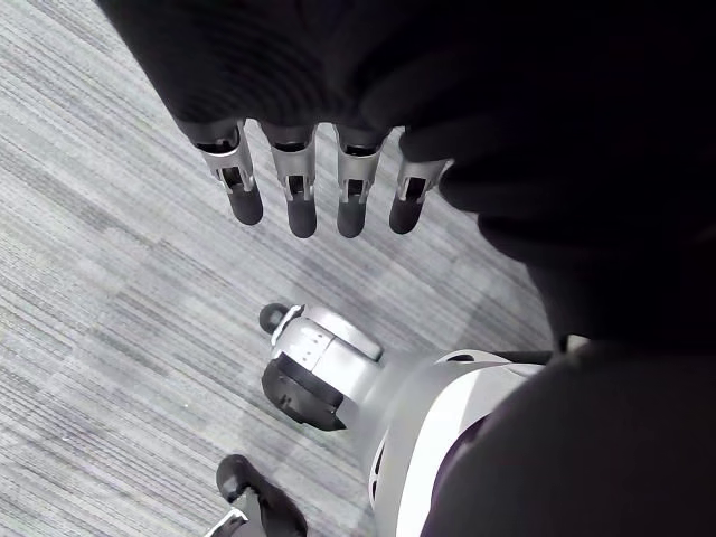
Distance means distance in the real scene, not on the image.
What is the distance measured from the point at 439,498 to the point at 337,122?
0.352ft

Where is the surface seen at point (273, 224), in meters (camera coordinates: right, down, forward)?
(-0.174, -0.102, 0.624)

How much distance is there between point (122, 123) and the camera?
0.574m

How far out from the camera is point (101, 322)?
0.551 meters

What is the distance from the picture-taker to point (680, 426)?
67mm

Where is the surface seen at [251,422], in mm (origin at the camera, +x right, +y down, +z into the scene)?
(-204, 249, 594)

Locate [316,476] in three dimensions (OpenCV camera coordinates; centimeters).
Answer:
(-9.2, 34.7, 60.2)

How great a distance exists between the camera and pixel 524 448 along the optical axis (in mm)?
83

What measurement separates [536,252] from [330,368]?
0.193m

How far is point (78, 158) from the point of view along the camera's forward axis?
556mm

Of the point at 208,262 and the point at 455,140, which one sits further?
the point at 208,262

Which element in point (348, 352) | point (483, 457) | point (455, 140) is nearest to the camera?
point (455, 140)

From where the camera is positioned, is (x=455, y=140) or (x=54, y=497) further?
(x=54, y=497)

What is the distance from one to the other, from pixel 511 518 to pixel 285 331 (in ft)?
0.720

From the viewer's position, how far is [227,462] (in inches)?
22.81

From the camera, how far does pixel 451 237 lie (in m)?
0.683

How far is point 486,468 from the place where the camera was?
0.289 feet

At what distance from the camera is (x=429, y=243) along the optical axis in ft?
2.204

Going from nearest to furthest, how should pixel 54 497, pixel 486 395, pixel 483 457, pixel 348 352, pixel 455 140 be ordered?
pixel 455 140 → pixel 483 457 → pixel 486 395 → pixel 348 352 → pixel 54 497

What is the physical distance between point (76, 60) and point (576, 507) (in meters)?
0.834

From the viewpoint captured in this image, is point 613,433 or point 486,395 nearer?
point 613,433

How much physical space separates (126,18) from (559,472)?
0.123m

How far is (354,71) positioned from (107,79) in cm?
73.7
